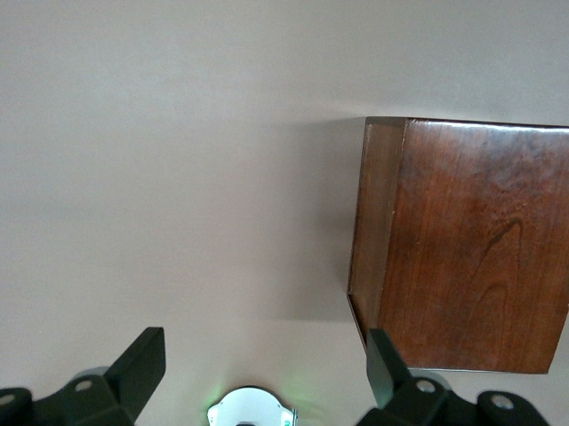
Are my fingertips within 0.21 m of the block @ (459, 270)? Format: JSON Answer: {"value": false}
